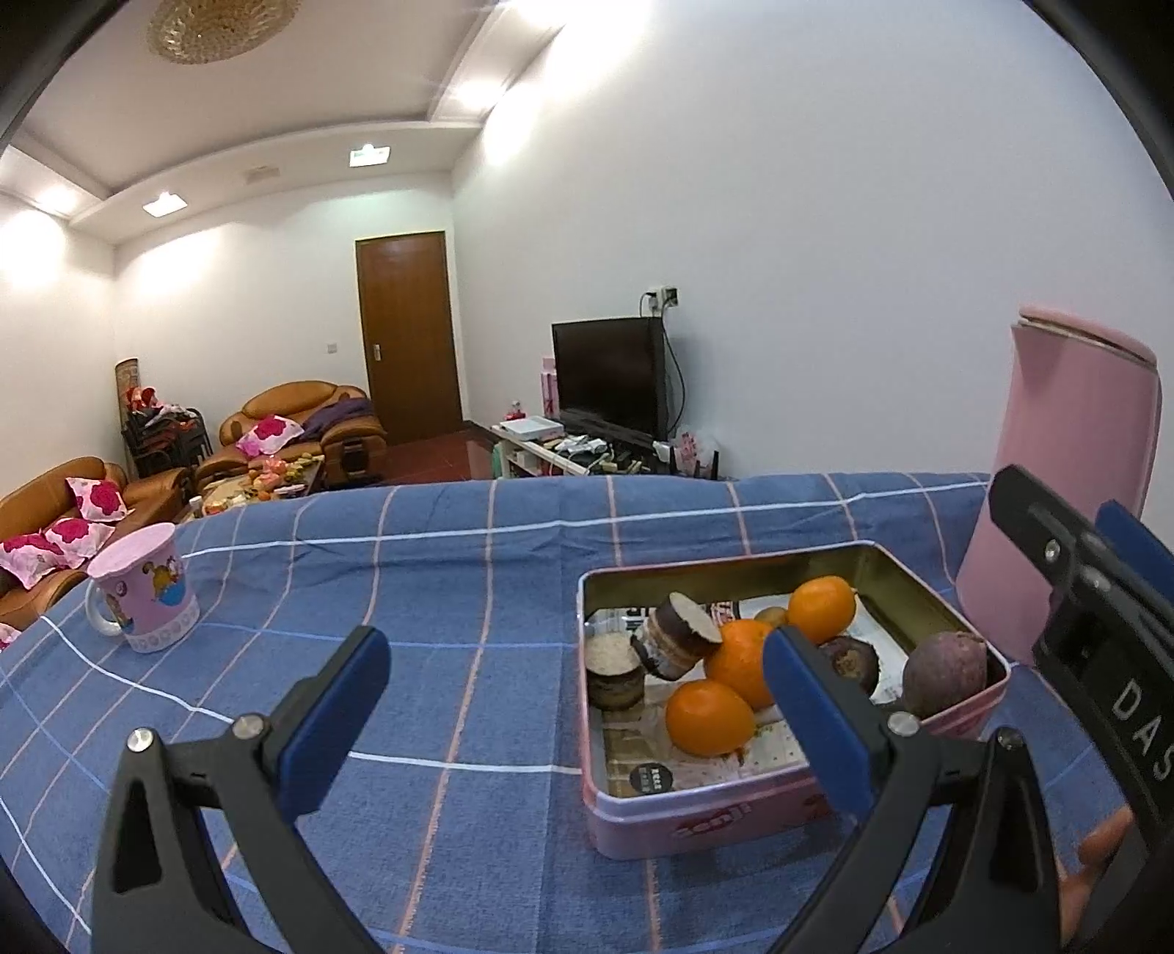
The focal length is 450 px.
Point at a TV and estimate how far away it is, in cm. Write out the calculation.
Position in the image: (609, 362)
Endpoints: (608, 319), (613, 439)
Apparent span = sqrt((613 - 608)^2 + (439 - 319)^2) = 120 px
True span: about 48.2 cm
Depth = focal length * true span / apparent span = 450 * 48.2 / 120 = 180.8 cm
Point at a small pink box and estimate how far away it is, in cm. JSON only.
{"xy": [711, 816], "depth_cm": 11.8}
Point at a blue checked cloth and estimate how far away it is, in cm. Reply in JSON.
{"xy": [450, 833], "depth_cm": 14.4}
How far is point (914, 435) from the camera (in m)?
0.852
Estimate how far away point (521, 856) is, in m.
0.134
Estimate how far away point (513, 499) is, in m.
0.332
